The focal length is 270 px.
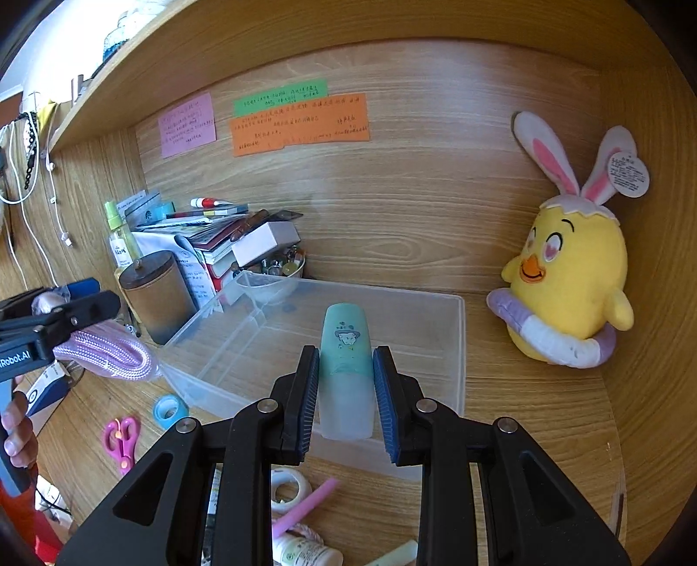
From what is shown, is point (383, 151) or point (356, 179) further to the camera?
point (356, 179)

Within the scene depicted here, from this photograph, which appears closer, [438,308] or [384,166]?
[438,308]

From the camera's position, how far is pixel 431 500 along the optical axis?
0.140 feet

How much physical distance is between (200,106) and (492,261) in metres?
0.506

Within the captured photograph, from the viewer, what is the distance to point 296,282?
0.298 m

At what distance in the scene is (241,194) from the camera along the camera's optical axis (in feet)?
1.287

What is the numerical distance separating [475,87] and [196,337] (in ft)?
1.373

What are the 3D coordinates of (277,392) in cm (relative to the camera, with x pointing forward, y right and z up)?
(8.6, -2.3, -3.6)

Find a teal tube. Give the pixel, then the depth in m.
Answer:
(346, 370), 0.107 m

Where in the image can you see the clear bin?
[453, 330]

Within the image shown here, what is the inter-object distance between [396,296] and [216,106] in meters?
0.384

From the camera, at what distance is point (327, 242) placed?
1.297 ft

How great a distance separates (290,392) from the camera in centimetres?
8.6

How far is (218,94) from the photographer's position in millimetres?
297

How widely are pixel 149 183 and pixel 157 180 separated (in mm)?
32

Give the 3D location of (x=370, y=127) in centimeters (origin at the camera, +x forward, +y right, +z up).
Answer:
(28.8, 3.3, 19.9)

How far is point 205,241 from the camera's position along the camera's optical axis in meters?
0.323

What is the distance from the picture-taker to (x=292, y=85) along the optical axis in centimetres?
27.3
